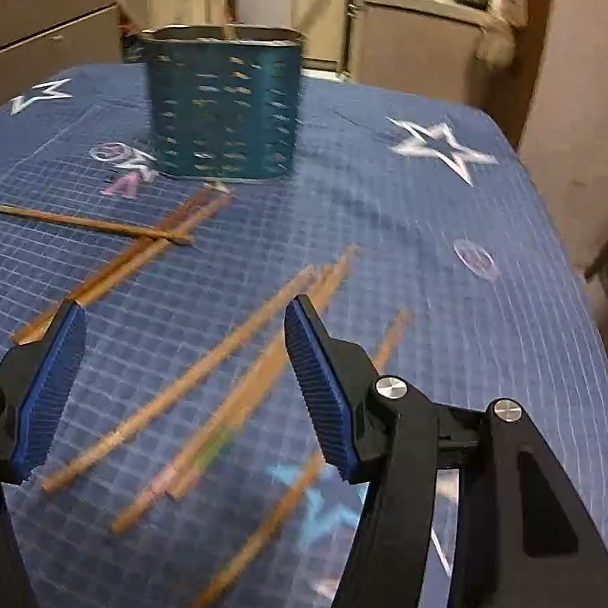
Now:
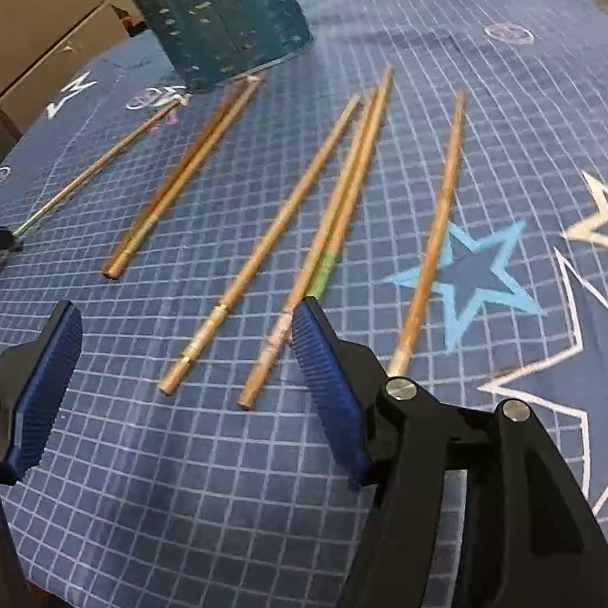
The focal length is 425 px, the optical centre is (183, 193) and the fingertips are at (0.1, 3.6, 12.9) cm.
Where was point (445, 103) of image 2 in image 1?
[387, 313]
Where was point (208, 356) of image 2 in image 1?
[91, 473]
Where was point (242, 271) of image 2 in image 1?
[146, 407]
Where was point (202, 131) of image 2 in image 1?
[154, 226]
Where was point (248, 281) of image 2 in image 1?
[149, 420]
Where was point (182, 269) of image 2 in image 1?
[89, 375]
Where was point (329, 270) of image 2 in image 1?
[223, 443]
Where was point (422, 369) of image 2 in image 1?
[271, 555]
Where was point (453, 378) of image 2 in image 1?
[295, 568]
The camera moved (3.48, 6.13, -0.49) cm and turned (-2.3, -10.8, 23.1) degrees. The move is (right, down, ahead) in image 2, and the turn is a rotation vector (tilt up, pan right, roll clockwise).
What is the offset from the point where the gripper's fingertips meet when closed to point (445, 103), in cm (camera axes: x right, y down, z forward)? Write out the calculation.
Same point in image 1: (387, 313)
Lens distortion: too large to triangulate
Depth by eye ≈ 23.8 cm
Right of the camera ≈ 17.4 cm
Down from the camera ≈ -6.0 cm
From the fingertips = (right, down, depth) - fingertips = (17.4, -6.0, 23.8) - (0.1, 3.6, 12.9) = (17.3, -9.6, 10.9) cm
If I closed now, would that point be between the fingertips? no
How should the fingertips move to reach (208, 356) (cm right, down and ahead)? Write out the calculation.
Same point in image 1: (91, 473)
Lens distortion: too large to triangulate
Depth by eye ≈ 19.8 cm
Right of the camera ≈ 1.2 cm
Down from the camera ≈ 8.0 cm
From the fingertips = (right, down, depth) - fingertips = (1.2, 8.0, 19.8) - (0.1, 3.6, 12.9) = (1.1, 4.4, 6.9) cm
If I closed now, would that point be between the fingertips? no
